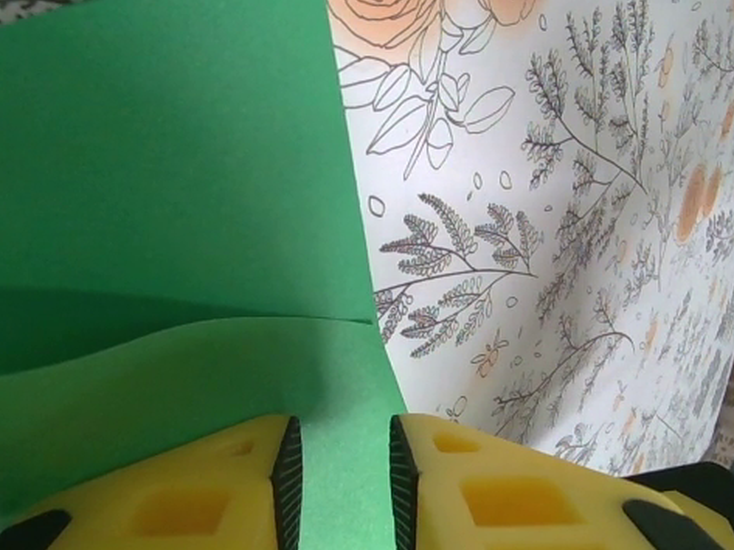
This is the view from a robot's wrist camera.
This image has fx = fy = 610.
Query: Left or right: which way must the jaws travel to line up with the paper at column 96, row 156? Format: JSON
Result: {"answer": "left"}
